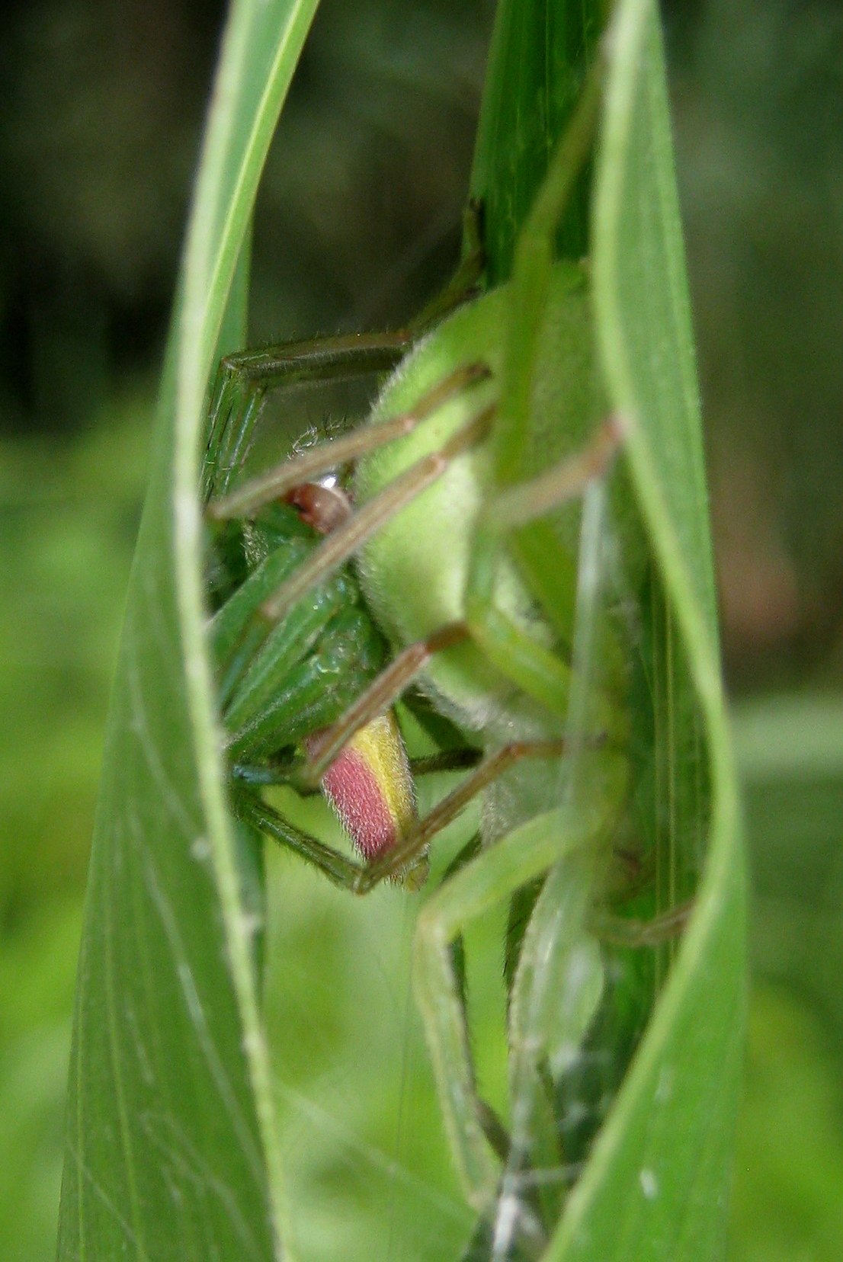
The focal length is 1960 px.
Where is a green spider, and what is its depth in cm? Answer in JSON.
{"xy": [452, 632], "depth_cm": 5.6}
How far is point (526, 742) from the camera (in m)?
0.058
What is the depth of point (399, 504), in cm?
5.5
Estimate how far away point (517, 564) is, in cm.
5.4
